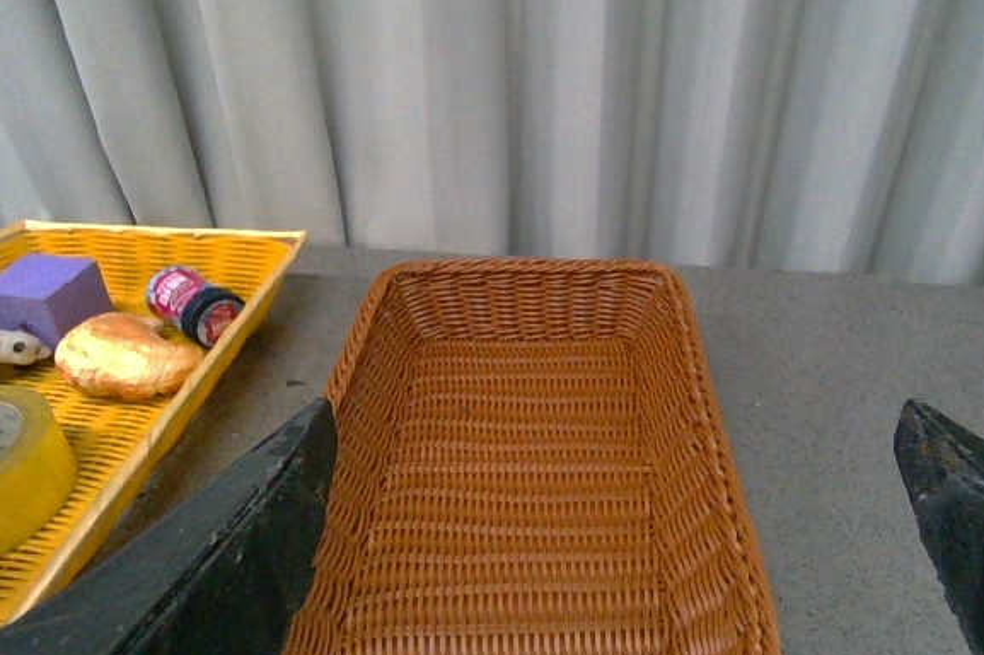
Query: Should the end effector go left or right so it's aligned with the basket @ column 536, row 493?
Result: left
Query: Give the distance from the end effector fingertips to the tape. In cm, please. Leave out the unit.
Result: 44.3
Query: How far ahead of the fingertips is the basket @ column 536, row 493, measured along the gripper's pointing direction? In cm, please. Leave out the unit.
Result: 21.8
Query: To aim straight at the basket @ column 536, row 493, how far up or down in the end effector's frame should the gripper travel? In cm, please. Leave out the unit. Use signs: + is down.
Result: +26.5
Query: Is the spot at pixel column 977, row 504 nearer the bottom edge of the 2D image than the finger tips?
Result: yes
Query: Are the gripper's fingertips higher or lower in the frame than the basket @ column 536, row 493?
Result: higher
